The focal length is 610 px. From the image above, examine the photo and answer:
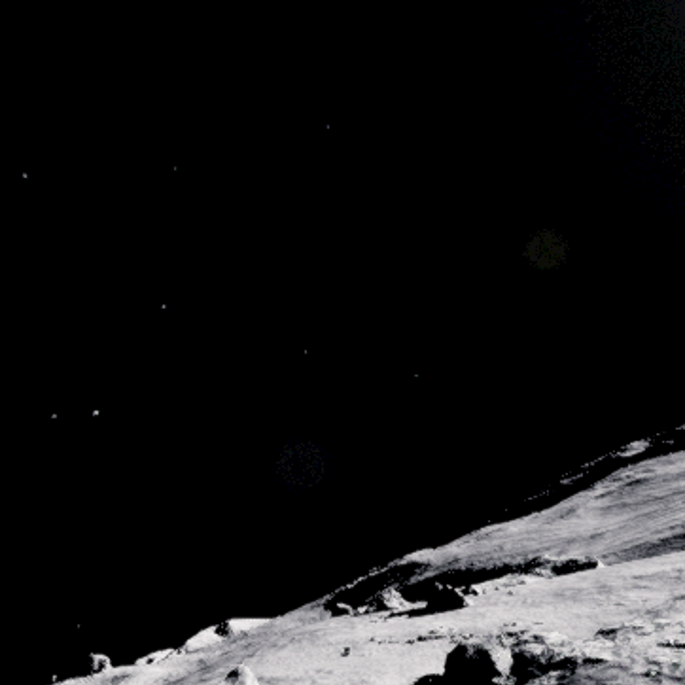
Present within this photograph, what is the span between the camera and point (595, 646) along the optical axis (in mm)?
26708

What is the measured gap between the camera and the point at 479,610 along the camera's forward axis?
52.5 m

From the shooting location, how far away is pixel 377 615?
205 feet

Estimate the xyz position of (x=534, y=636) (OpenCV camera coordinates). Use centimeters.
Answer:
(974, 1479, 2848)

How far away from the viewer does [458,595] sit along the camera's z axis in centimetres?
5725

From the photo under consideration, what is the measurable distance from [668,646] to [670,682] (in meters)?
3.64

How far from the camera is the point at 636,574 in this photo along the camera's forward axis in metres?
53.0

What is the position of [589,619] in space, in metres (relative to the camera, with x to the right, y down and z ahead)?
(17.19, 19.32, 38.79)

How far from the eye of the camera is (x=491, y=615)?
1880 inches

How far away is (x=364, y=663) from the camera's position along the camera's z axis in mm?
35155

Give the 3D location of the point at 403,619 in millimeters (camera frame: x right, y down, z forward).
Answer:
(6373, 26148, 55465)

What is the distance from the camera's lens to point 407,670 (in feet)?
103

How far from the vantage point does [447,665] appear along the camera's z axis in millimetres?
27652
